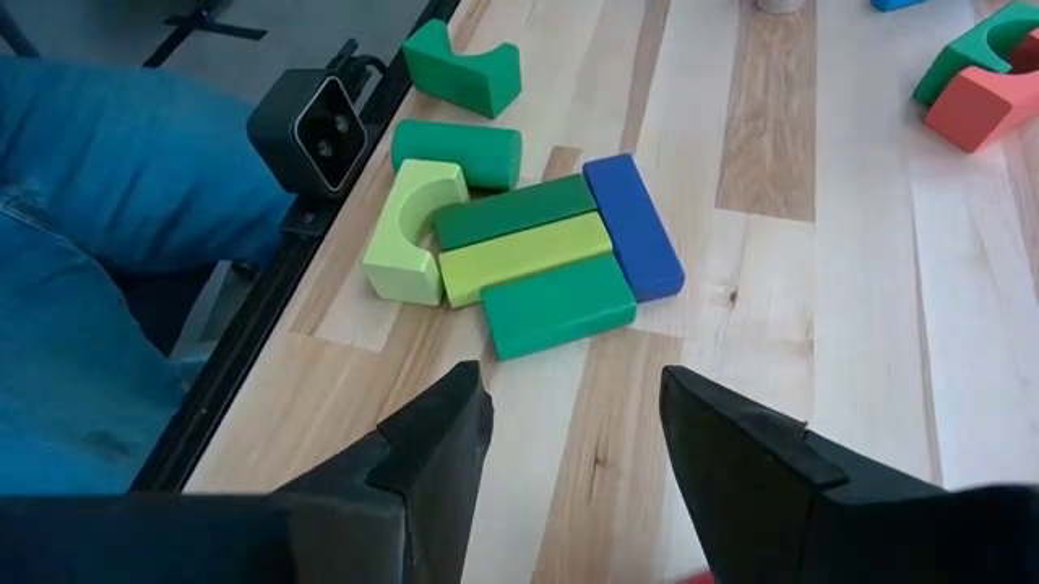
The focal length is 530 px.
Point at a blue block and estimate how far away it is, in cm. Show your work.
Position in the image: (643, 250)
Opposite edges: (611, 237), (658, 216)
Size in pixels = √((658 - 611)² + (237 - 216)²) = 51 px
Physical size ≈ 2.4 cm
Depth = focal length · physical size / size in pixels = 530 · 2.4 / 51 = 24.9 cm
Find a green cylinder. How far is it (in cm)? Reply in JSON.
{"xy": [481, 148], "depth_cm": 25.2}
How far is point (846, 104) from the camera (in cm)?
28.4
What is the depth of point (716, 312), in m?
0.227
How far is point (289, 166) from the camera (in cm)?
24.4
